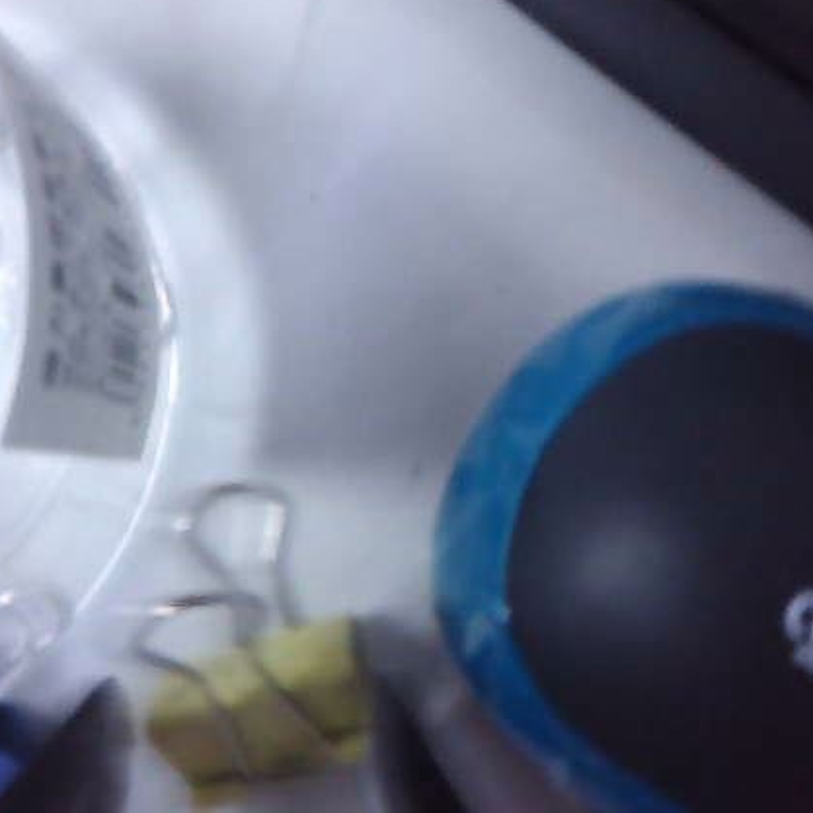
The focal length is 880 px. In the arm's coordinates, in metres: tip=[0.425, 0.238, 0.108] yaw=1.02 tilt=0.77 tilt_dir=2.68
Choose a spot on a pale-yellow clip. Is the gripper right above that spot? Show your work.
Pale-yellow clip: pixel (258, 698)
Spot straight below the gripper: (276, 668)
Gap right in the picture ≈ -0.002 m
Gap up in the picture ≈ -0.004 m
Picture right, in the arm's axes = (cos(yaw), sin(yaw)) = (cos(1.02), sin(1.02)) = (0.523, 0.852)
Picture up, in the arm's axes = (-sin(yaw), cos(yaw)) = (-0.852, 0.523)
Move = gap right × picture right + gap up × picture up = -0.002 × (0.523, 0.852) + (-0.004) × (-0.852, 0.523) = (0.002, -0.004) m
Goal = tip + move = (0.425, 0.238) + (0.002, -0.004) = (0.427, 0.234) m
Length of the move = √(0.002² + (-0.004)²) = 0.004 m
Lined up (within 0.02 m)? 0.004 < 0.02, so yes
